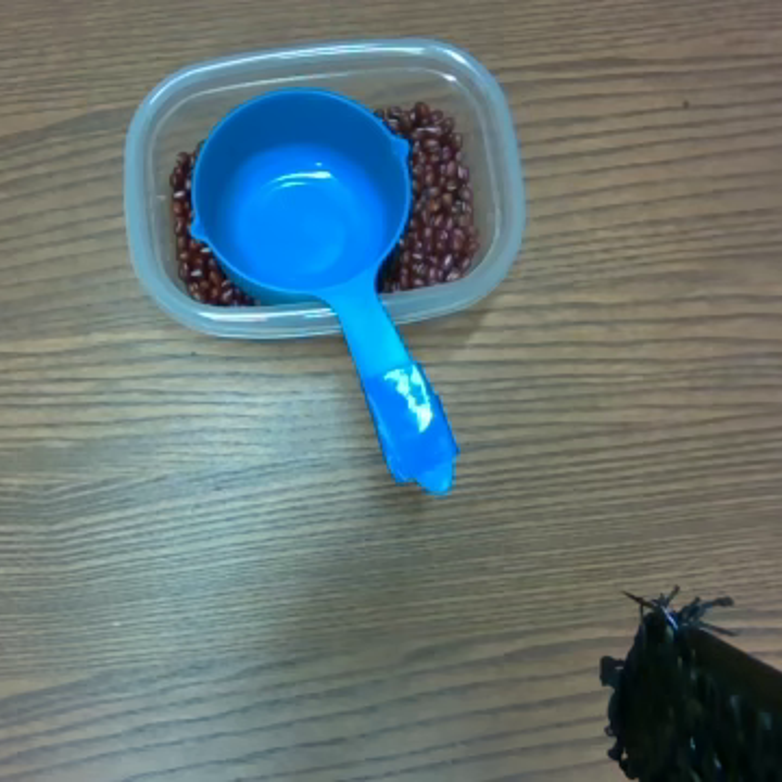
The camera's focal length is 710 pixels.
Looking at the gripper, is the container near (385, 72) off to its left or its right? Going by the photo, right.
tell me up or down in the wrist image to point at the blue scoop near (303, 177) The gripper should go up.
how far forward must the claw go to be level with the blue scoop near (303, 177) About 266 mm along the axis.
